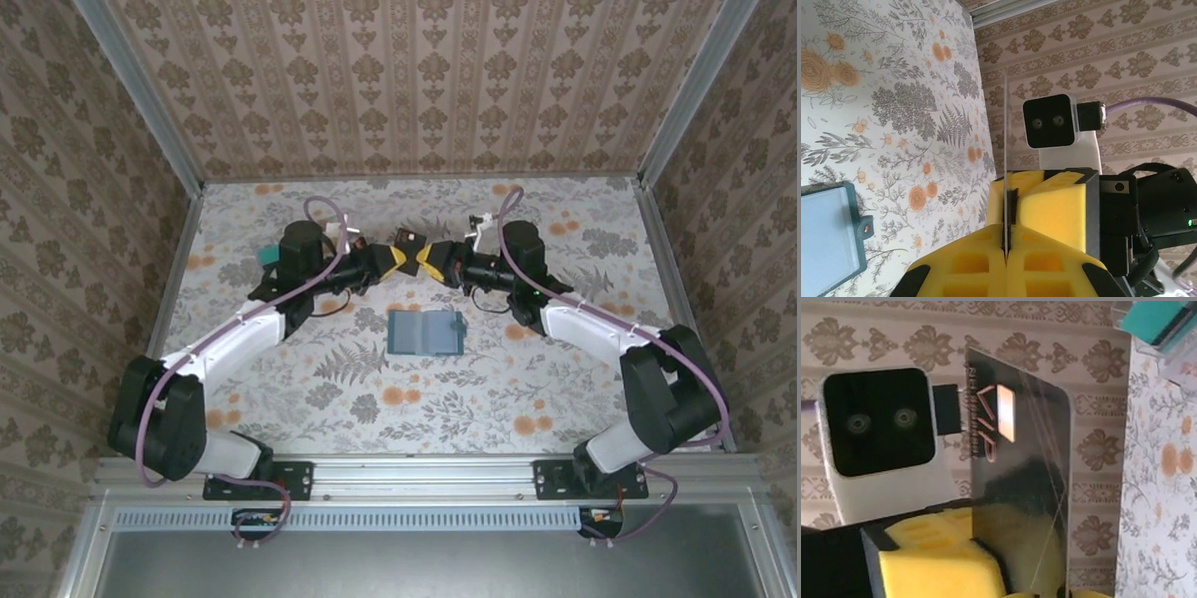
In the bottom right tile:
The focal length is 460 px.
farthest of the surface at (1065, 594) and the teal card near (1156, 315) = the teal card near (1156, 315)
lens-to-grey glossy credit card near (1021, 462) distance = 10.0 centimetres
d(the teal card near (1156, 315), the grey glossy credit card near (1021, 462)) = 34.1 centimetres
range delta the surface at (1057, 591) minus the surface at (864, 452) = -10.0 centimetres
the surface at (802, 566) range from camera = 17.1 centimetres
